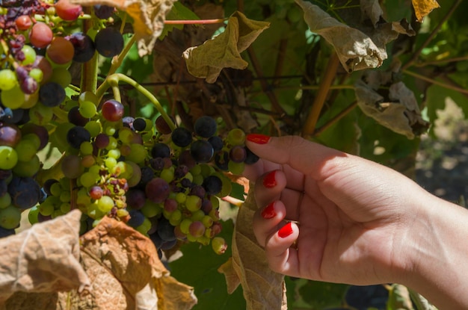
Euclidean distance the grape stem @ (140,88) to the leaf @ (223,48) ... 6 centimetres
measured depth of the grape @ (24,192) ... 52 centimetres
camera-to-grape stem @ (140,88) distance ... 60 centimetres
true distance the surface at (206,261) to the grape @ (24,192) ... 32 centimetres
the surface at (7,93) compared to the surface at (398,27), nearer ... The surface at (7,93)
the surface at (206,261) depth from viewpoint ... 82 centimetres
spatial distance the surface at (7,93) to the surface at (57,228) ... 8 centimetres
